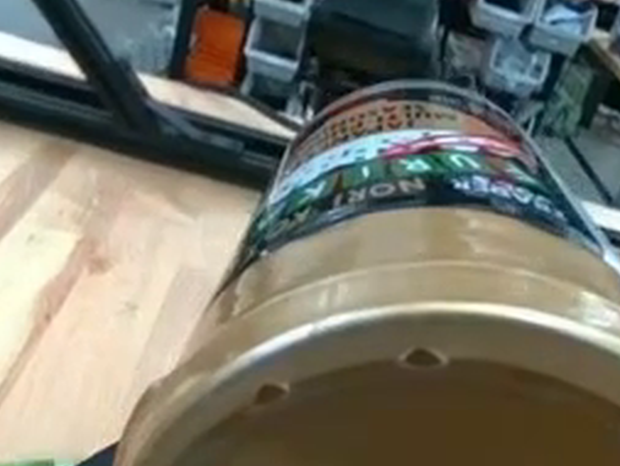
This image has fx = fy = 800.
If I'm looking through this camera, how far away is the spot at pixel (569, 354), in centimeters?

5.8 cm, roughly.

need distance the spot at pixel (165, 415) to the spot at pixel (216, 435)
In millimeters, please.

Best guess: 5 mm.

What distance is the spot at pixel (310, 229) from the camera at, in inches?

Somewhere near 3.2 in.

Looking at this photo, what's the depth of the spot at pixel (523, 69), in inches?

Somewhere near 81.6 in.

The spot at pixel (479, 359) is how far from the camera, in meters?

Close to 0.060 m.

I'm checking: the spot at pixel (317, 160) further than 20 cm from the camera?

Nope.

